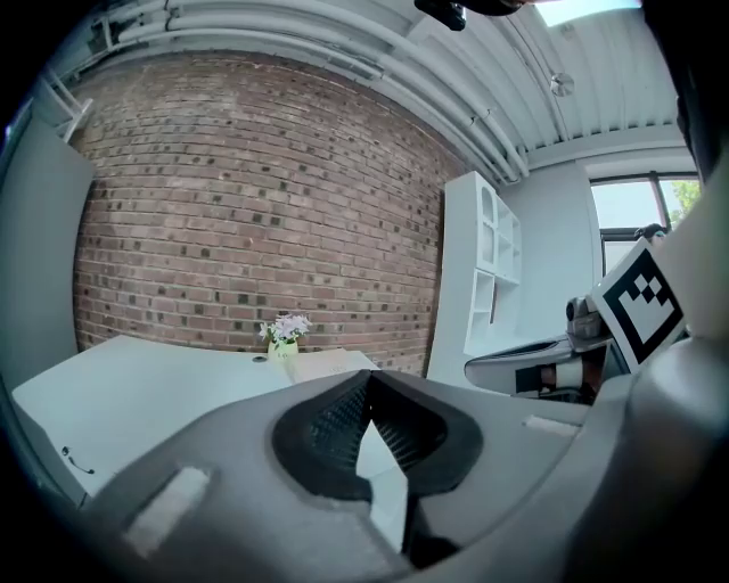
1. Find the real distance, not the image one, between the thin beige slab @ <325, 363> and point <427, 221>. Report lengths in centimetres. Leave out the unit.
106.3
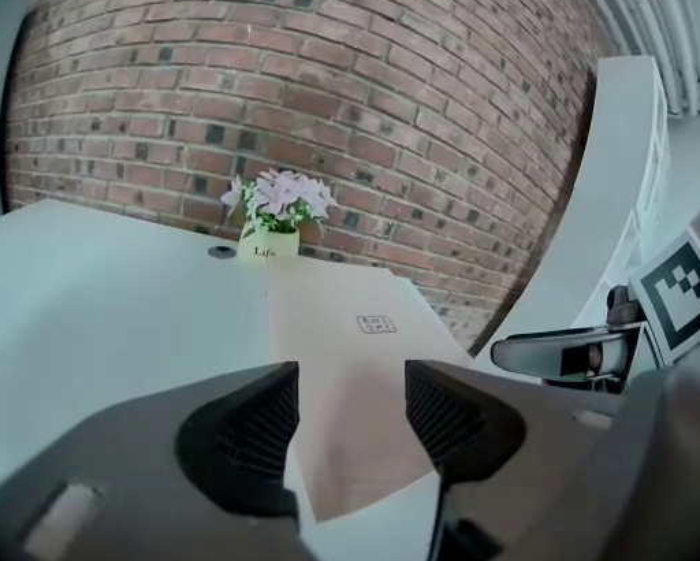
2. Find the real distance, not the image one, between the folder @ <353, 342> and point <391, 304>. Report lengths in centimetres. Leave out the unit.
11.0
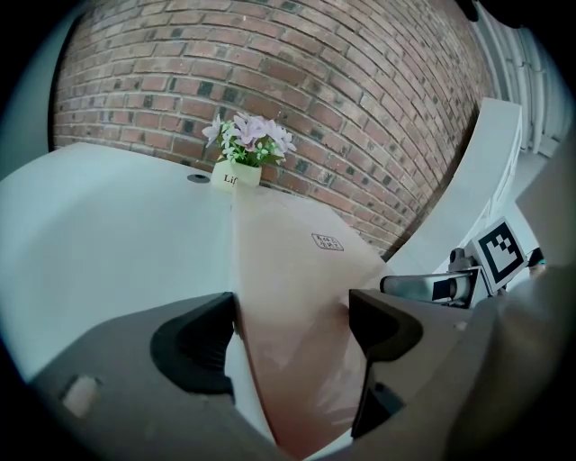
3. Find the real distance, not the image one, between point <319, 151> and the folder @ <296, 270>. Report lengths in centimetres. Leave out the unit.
40.4
